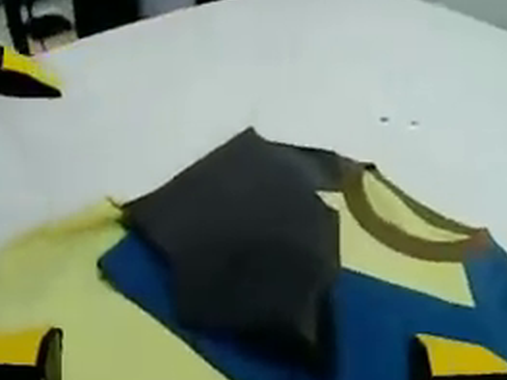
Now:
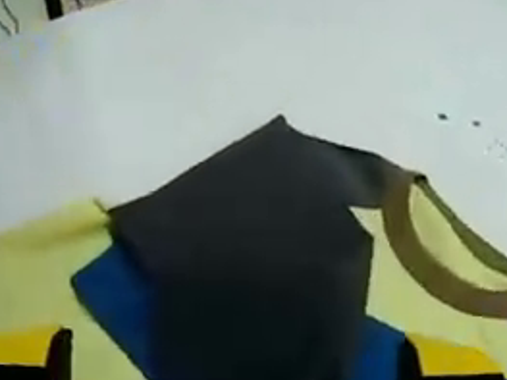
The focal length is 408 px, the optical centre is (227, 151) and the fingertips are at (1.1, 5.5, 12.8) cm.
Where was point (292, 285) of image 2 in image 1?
[279, 250]
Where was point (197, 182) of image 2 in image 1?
[190, 181]
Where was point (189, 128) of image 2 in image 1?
[170, 140]
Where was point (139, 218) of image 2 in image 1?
[148, 211]
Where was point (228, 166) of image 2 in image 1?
[212, 168]
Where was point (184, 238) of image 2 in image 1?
[187, 222]
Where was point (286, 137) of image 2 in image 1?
[256, 144]
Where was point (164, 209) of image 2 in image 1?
[167, 202]
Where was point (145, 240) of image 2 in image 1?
[155, 227]
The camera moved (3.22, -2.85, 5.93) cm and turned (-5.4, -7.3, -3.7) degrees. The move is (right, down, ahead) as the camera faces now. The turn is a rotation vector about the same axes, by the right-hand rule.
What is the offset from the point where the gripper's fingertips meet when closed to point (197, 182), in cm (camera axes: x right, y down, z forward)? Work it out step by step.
In image 1: (190, 181)
Lens distortion: small
Without the rotation = (190, 181) rotated by (5.4, 7.3, 3.7) degrees = (242, 142)
Parallax in x = 242 - 197 = 45 px
Pixels from centre = 242 - 227 = 15 px
Depth = (focal length × move right - pixels from centre × move ahead) / parallax = (408 × 3.22 - 15 × 5.93) / 45 = (1313.76 - 88.95) / 45 = 1224.81 / 45 = 27.2 cm
Right of the camera = (x - centre x) × depth / focal length = (197 - 227) × 27.2 / 408 = -2.0 cm
Down from the camera = (y - centre y) × depth / focal length = (182 - 151) × 27.2 / 408 = 2.1 cm
From the fingertips = (right, down, depth) - fingertips = (-2.0, 2.1, 27.2) - (1.1, 5.5, 12.8) = (-3.1, -3.4, 14.4) cm
Would closing now pinch that exact spot? no
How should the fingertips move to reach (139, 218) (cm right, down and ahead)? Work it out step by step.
In image 1: (148, 211)
Lens distortion: small
Without the rotation = (148, 211) rotated by (5.4, 7.3, 3.7) degrees = (199, 168)
Parallax in x = 199 - 139 = 60 px
Pixels from centre = 199 - 227 = -28 px
Depth = (focal length × move right - pixels from centre × move ahead) / parallax = (408 × 3.22 - (-28) × 5.93) / 60 = (1313.76 - (-166.04)) / 60 = 1479.8 / 60 = 24.7 cm
Right of the camera ≈ -5.4 cm
Down from the camera ≈ 4.2 cm
From the fingertips = (right, down, depth) - fingertips = (-5.4, 4.2, 24.7) - (1.1, 5.5, 12.8) = (-6.5, -1.3, 11.9) cm
Would closing now pinch that exact spot? no
